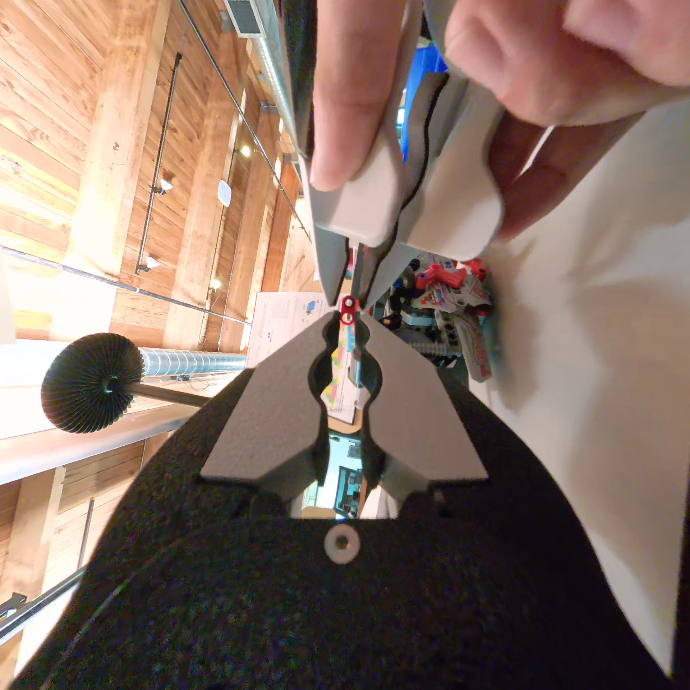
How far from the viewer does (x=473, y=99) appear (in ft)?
0.301

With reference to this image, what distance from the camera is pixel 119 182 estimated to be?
239.3cm

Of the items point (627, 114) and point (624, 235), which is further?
point (624, 235)

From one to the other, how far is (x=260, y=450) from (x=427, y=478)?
0.039 metres

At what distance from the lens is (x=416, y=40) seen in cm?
7.2

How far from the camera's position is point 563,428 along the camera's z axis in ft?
0.349

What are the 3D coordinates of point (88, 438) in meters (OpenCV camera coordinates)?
(-1.557, 0.569, 1.758)

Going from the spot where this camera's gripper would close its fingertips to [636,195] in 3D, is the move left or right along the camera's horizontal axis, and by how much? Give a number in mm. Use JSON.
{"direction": "right", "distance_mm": 90}

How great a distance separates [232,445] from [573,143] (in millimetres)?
127

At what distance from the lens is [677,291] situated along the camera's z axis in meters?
0.072

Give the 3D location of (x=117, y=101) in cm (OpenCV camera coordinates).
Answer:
(-191.0, -204.6, 242.8)

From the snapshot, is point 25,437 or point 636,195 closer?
point 636,195

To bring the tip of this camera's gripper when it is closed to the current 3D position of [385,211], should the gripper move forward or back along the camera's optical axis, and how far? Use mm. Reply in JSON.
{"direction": "back", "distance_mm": 70}

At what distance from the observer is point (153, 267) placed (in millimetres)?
3273

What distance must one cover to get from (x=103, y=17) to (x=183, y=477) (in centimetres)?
409.5

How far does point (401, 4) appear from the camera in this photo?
6.2 centimetres

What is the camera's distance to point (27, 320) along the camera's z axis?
7.208ft

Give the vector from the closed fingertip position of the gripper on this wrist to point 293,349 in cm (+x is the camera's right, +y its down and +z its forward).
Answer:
(-1.9, 1.6, -4.7)

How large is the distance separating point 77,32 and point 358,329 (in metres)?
3.806

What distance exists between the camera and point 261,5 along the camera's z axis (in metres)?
3.009

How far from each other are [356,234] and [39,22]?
3.598m

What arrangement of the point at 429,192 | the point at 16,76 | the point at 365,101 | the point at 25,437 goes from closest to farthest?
the point at 365,101
the point at 429,192
the point at 25,437
the point at 16,76

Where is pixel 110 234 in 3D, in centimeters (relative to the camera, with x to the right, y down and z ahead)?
(-191.9, -90.5, 237.0)

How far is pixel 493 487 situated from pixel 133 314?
12.621 ft

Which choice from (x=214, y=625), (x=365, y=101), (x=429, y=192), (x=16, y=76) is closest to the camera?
(x=214, y=625)

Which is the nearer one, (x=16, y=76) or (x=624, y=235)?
(x=624, y=235)

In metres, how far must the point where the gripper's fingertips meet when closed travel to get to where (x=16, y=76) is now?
3.344
